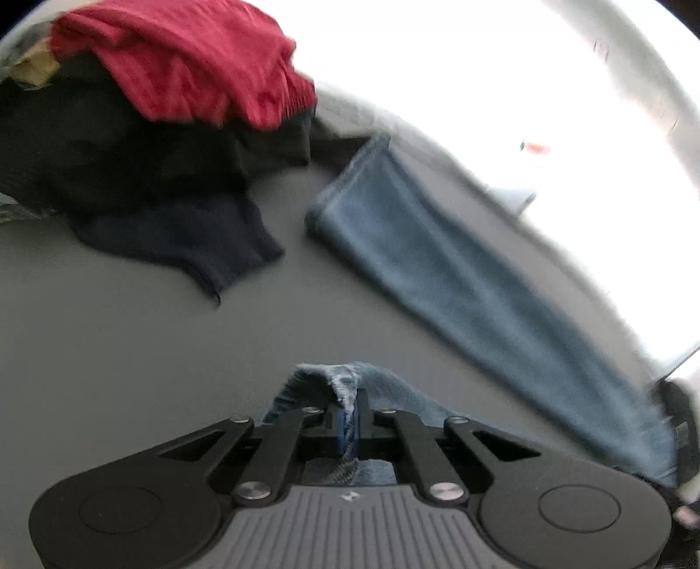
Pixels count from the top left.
I need to know: is the spot at (621,213) nearer the camera than the spot at (85,196) is? True or false? false
How far does the camera sit from the spot at (426,513)? In cm, please. Just the number. 5.4
In terms of depth, which comes first from the camera: the spot at (124,289) or the spot at (524,162)? spot at (124,289)
ok so the spot at (107,301) and the spot at (109,511), which one is further away from the camera in this shot spot at (107,301)
I want to know how far the spot at (426,513) is from the spot at (85,196). In cm, please. Just the number. 27.6
